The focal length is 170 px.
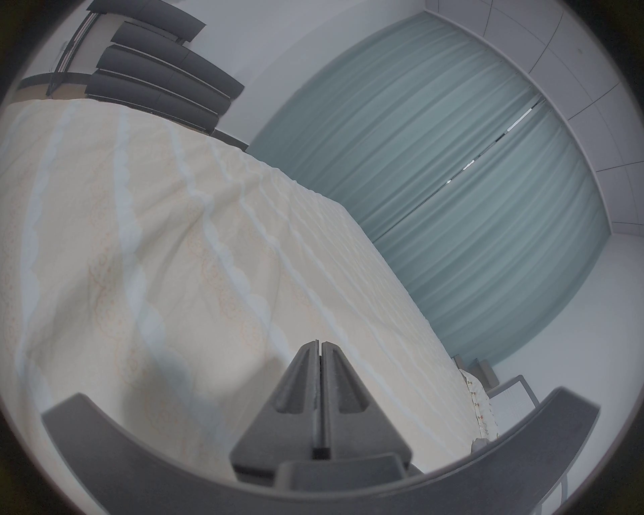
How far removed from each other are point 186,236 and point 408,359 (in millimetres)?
421

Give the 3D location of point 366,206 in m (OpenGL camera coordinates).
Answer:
(0.346, 0.399, -1.296)

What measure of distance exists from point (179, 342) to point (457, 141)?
1.631 meters

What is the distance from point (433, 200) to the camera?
3.507 ft

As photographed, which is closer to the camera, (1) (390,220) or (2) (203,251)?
(2) (203,251)

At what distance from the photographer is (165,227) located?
0.342ft

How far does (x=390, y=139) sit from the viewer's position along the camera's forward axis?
113.0cm

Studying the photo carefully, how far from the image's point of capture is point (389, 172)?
1183 millimetres

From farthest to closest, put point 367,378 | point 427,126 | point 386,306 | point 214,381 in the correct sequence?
point 427,126, point 386,306, point 367,378, point 214,381

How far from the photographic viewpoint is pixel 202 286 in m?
0.108

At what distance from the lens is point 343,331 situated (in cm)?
20.9

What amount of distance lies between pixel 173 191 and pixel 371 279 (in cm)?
46.5

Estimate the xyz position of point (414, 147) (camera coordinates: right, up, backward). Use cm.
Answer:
(69.0, 82.9, -106.6)

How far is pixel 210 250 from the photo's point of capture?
0.431 feet

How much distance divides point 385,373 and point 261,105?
2094 millimetres

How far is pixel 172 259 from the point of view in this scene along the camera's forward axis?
99 millimetres

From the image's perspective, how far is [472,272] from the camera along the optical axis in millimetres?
1011

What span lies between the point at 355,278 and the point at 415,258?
1.015m

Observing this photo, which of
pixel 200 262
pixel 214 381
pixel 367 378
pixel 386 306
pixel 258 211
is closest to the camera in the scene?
pixel 214 381

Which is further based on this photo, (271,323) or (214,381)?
(271,323)

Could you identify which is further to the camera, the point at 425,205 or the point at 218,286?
the point at 425,205

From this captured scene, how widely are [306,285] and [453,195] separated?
131.5cm

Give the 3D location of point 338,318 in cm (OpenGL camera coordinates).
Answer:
(2.1, -7.8, -21.9)
